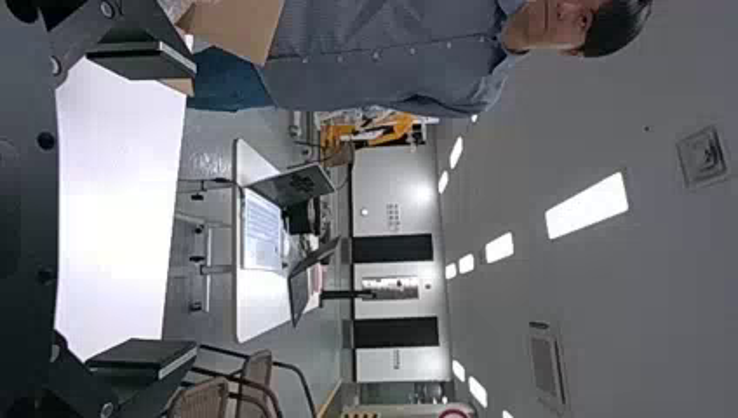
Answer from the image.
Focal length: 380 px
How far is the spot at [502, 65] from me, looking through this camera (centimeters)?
94.4 centimeters

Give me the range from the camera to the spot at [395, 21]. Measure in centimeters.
85.4 centimeters

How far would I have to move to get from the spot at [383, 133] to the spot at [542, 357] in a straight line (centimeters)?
416.3 centimeters

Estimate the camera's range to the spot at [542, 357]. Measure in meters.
3.868 meters

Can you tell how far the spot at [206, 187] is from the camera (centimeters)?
113.8 centimeters

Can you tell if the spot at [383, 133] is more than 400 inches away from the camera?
no

